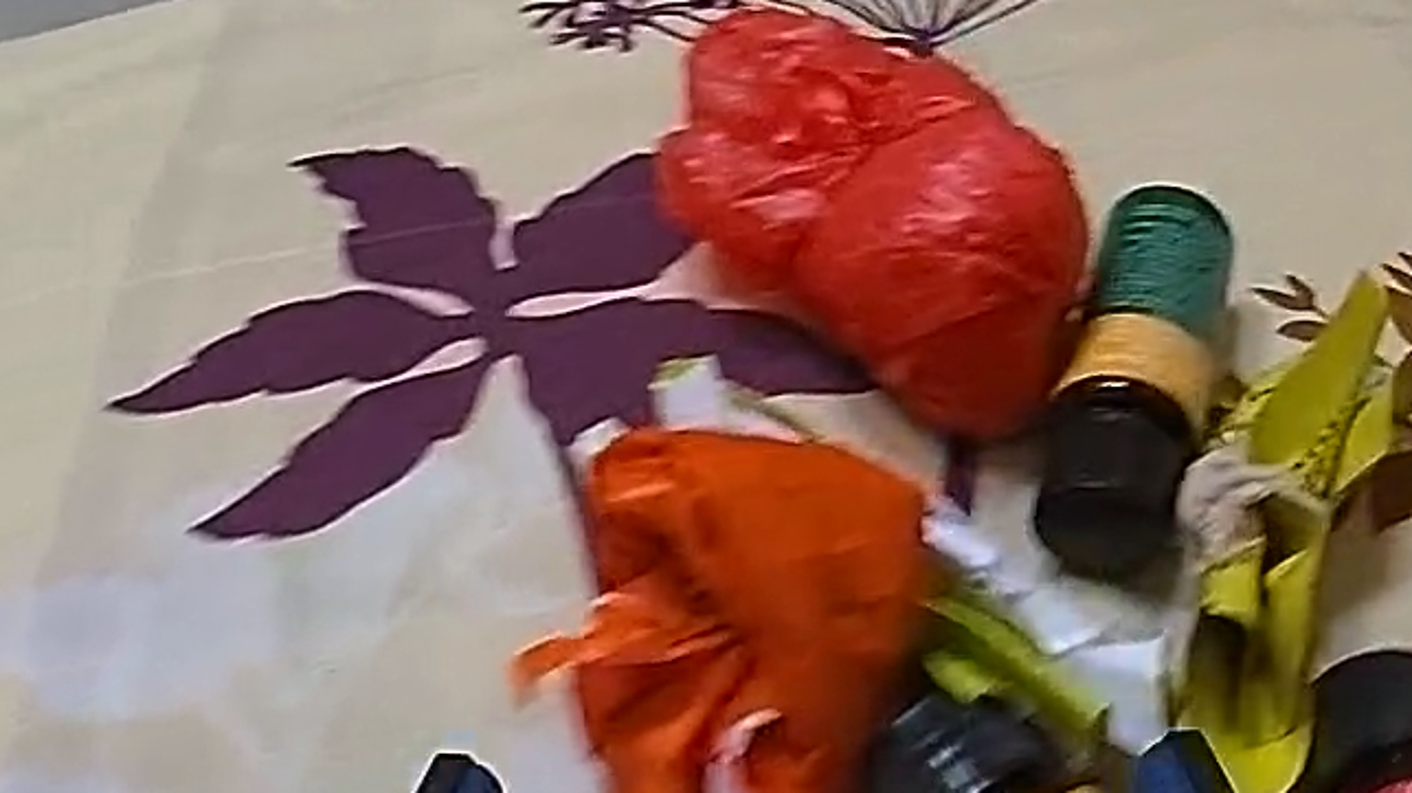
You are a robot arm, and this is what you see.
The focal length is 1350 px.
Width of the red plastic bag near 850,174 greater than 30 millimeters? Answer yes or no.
Yes.

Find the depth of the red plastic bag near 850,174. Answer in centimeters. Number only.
20.8

